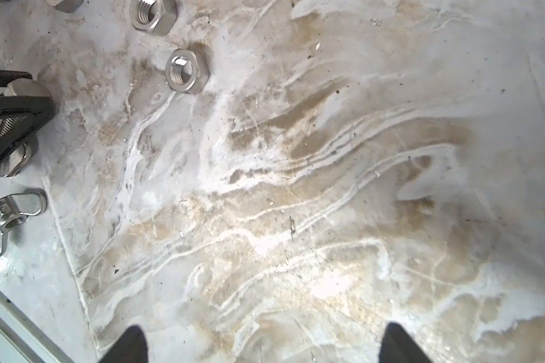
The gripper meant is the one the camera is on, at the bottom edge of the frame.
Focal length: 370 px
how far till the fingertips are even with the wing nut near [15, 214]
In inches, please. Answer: 5.6 inches
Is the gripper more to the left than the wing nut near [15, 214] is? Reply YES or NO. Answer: NO
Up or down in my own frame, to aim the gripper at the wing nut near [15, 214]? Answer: down
